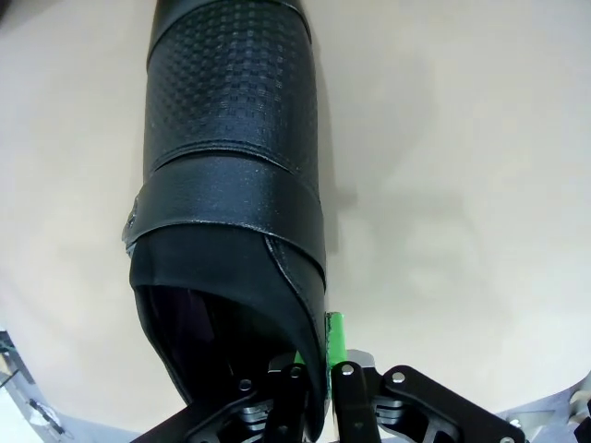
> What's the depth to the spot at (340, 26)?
Approximately 13.6 cm
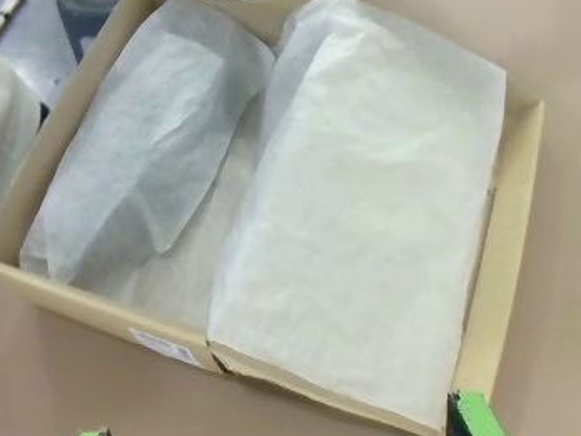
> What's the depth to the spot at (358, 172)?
Approximately 44.4 cm
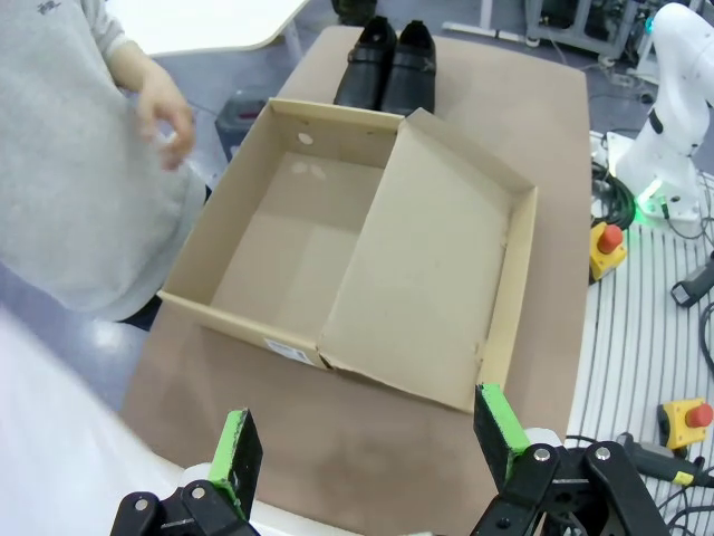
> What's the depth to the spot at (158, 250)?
Approximately 62.2 cm
